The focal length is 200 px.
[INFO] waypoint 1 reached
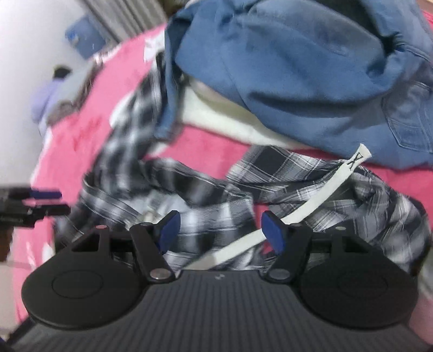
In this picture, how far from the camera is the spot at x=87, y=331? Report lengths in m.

about 0.032m

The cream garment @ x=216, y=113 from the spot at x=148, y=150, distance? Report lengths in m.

about 0.107m

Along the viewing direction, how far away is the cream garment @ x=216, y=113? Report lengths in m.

about 0.237m

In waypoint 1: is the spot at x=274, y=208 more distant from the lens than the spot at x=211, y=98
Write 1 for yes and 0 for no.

0

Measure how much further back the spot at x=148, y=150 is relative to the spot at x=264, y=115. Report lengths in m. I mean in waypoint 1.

about 0.084m

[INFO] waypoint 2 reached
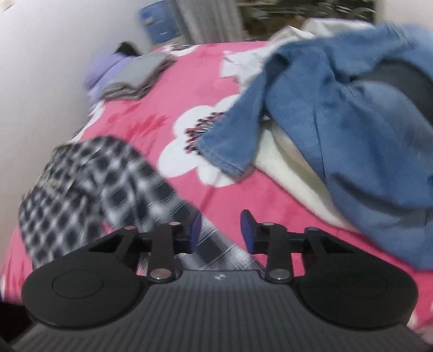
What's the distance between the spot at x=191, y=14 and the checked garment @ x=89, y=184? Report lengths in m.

about 1.554m

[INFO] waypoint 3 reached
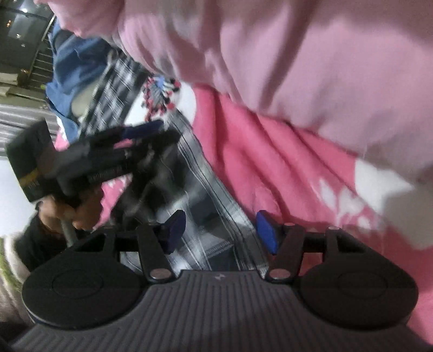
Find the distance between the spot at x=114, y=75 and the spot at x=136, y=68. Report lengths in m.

about 0.105m

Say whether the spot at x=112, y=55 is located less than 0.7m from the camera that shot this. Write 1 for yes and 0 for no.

1

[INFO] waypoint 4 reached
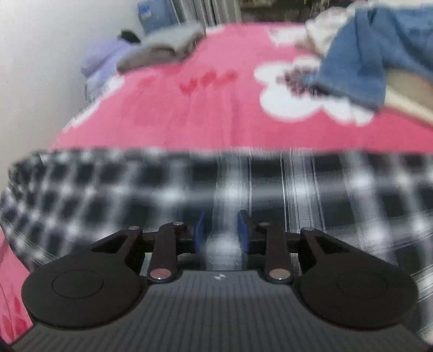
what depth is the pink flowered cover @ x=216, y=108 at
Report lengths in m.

about 0.293m

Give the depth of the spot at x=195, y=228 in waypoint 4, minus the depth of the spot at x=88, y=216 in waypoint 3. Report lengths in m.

-0.100m

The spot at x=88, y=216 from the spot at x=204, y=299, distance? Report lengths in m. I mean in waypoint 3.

about 0.216m

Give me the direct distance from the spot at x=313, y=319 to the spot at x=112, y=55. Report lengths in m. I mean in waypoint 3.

about 0.567m

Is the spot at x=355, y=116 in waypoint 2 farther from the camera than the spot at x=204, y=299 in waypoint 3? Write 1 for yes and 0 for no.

1

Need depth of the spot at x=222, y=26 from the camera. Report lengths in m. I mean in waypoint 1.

about 0.199m

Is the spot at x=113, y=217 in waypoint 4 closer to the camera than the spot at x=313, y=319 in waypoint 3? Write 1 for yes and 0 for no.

0

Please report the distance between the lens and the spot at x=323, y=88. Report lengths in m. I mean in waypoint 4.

about 0.268m

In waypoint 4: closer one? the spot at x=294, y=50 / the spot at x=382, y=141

the spot at x=382, y=141

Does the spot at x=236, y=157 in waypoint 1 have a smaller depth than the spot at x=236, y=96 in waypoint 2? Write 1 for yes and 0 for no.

1

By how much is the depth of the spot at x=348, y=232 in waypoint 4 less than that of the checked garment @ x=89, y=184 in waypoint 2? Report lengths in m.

0.223m

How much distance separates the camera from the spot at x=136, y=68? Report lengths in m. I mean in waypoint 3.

about 0.280m

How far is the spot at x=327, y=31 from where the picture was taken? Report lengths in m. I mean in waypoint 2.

about 0.290m

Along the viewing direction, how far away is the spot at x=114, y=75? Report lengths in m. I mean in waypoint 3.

about 0.338m

